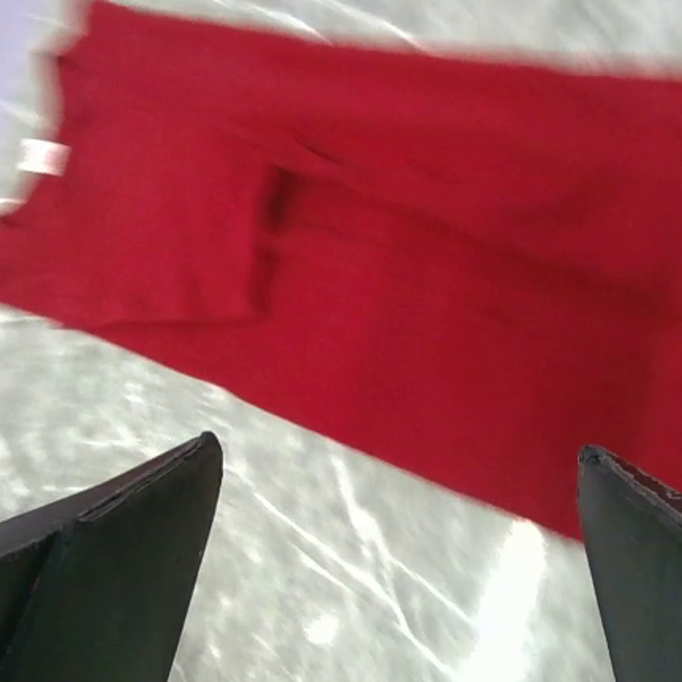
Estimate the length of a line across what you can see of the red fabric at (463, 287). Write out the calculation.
Actual size: about 24.8 cm
Edges: (437, 482), (495, 63)
Apparent size = sqrt((495 - 437)^2 + (482 - 63)^2) = 423 px
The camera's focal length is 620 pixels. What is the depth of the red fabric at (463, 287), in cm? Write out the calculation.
Distance = focal length * actual size / apparent size = 620 * 24.8 / 423 = 36.3 cm
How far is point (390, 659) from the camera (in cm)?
34.6
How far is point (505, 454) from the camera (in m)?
0.333
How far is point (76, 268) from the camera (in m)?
0.470
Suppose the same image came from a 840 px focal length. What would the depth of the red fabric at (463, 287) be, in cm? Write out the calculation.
Distance = focal length * actual size / apparent size = 840 * 24.8 / 423 = 49.2 cm
